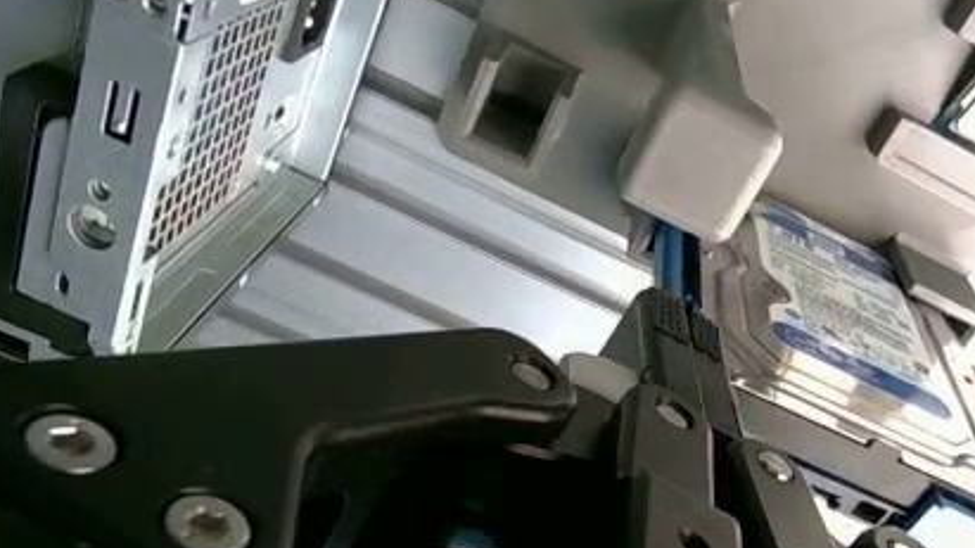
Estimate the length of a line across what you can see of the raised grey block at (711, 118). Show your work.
Real size ≈ 3.0 cm
Opposite edges: (650, 100), (781, 140)
Size in the image = √((781 − 650)² + (140 − 100)²) = 137 px
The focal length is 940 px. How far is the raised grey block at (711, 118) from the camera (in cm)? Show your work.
Distance from the camera = focal length × real size / size in the image = 940 × 3.0 / 137 = 20.6 cm
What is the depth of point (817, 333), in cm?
26.2
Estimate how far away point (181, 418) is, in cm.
8.0
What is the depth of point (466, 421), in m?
0.104
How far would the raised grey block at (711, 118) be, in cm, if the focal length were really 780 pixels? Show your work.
Distance from the camera = focal length × real size / size in the image = 780 × 3.0 / 137 = 17.1 cm
